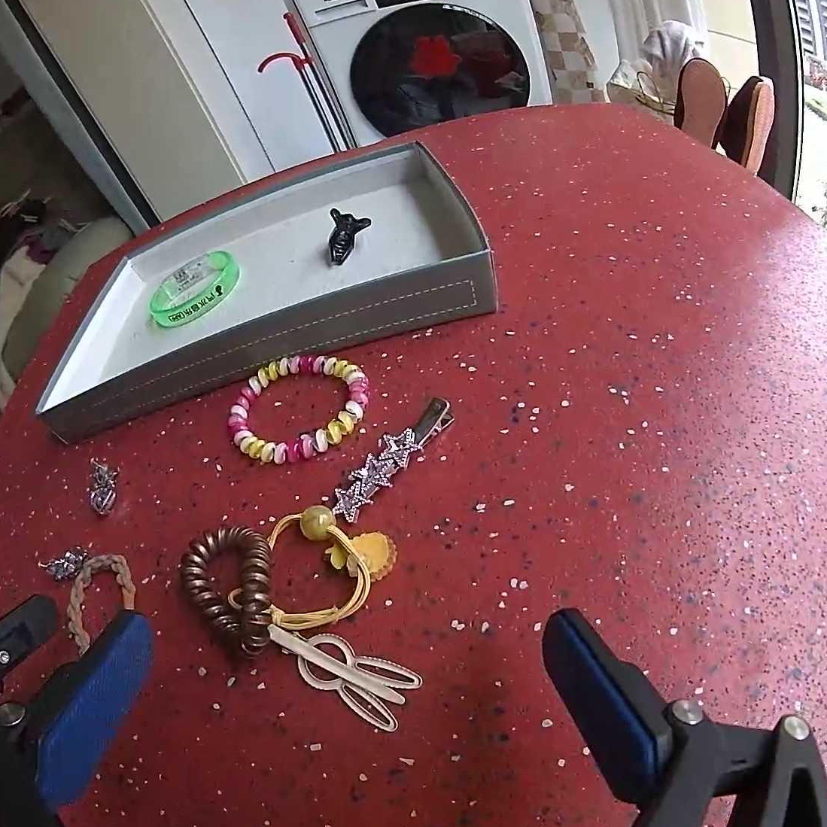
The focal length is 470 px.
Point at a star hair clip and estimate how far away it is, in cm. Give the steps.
Position in the image: (398, 448)
Opposite edges: (335, 513), (446, 400)
Apparent span = √((446 − 335)² + (513 − 400)²) = 158 px
Real span ≈ 6.2 cm
Depth = focal length × real span / apparent span = 470 × 6.2 / 158 = 18.4 cm
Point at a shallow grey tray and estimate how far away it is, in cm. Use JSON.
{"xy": [419, 269], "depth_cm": 18.8}
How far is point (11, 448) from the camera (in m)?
0.332
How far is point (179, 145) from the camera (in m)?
0.829
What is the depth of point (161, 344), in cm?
29.6
